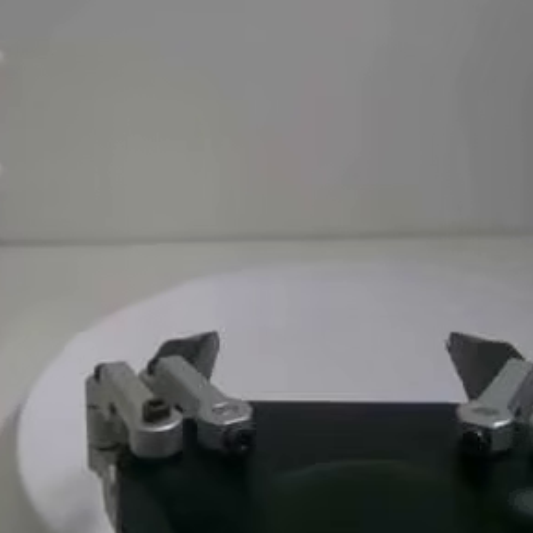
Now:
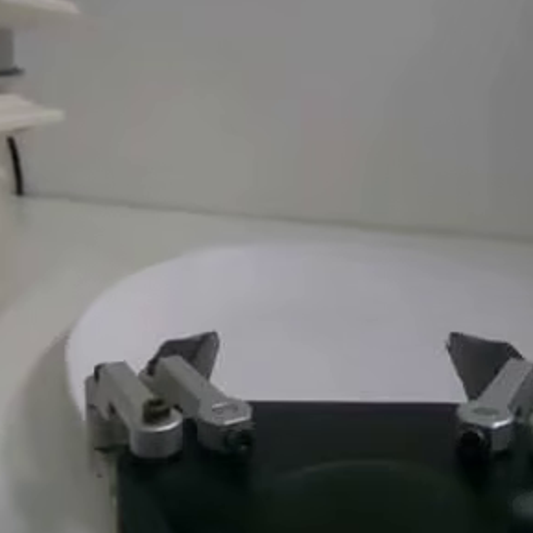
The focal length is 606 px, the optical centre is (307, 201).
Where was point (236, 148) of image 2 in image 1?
[201, 173]
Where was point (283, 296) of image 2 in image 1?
[257, 326]
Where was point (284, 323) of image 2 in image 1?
[260, 356]
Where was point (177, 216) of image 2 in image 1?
[148, 249]
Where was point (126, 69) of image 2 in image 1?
[77, 104]
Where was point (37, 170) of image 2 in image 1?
out of view
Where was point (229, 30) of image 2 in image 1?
[179, 53]
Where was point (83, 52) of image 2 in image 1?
[32, 92]
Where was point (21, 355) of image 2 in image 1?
out of view
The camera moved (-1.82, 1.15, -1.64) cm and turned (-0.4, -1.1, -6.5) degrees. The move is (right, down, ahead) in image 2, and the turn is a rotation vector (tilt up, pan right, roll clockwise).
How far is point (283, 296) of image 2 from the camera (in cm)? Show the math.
Same point in image 1: (257, 326)
Lens distortion: small
Corrected for the turn = (257, 326) rotated by (0.4, 1.1, 6.5) degrees = (255, 316)
Shift in x = 255 - 283 = -28 px
Pixels from centre = 255 - 307 = -52 px
Depth = (focal length * move right - pixels from centre * move ahead) / shift = (606 * (-1.82) - (-52) * (-1.64)) / (-28) = (-1102.92 - 85.28) / (-28) = -1188.2 / (-28) = 42.4 cm
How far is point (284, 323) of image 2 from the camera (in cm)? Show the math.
Same point in image 1: (260, 356)
Lens distortion: small
Corrected for the turn = (260, 356) rotated by (0.4, 1.1, 6.5) degrees = (255, 346)
Shift in x = 255 - 284 = -29 px
Pixels from centre = 255 - 307 = -52 px
Depth = (focal length * move right - pixels from centre * move ahead) / shift = (606 * (-1.82) - (-52) * (-1.64)) / (-29) = (-1102.92 - 85.28) / (-29) = -1188.2 / (-29) = 41.0 cm
